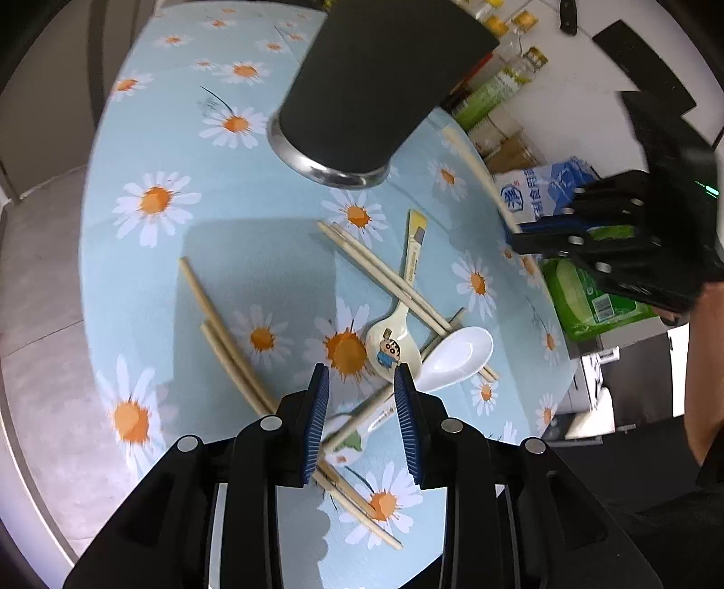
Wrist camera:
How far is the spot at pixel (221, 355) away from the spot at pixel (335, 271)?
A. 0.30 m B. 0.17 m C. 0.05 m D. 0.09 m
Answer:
D
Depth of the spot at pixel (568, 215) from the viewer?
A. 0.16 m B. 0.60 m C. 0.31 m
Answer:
A
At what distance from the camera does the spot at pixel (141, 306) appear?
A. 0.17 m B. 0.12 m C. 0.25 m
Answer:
B
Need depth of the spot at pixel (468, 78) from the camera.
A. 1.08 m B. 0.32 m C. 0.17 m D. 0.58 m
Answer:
B
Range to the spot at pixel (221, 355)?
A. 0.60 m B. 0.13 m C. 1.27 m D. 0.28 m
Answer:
B
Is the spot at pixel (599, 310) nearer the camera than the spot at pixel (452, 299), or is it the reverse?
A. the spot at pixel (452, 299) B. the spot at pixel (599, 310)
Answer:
A
